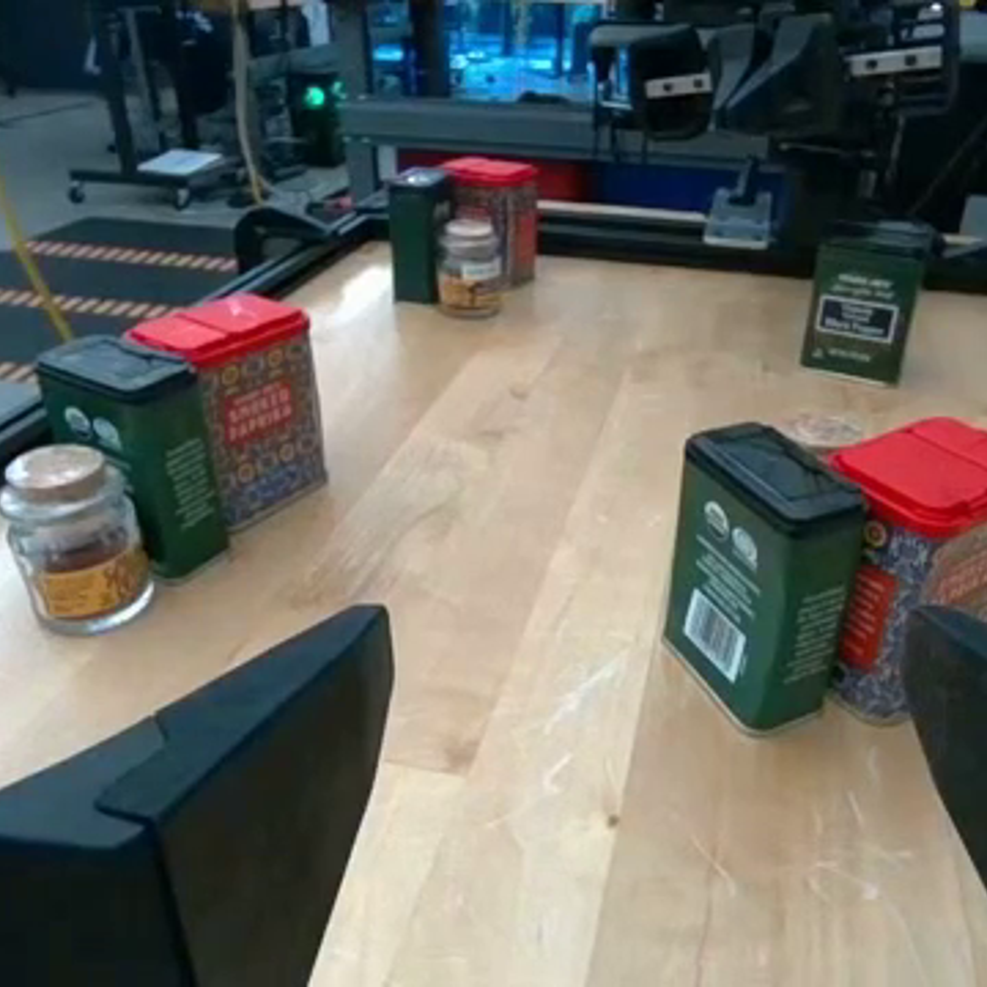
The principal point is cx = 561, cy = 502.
The small jar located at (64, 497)'s position minus the fingertip position, in camera axes x right, y down, z forward, units of inches: what is it?
[-6.9, -0.8, 7.3]
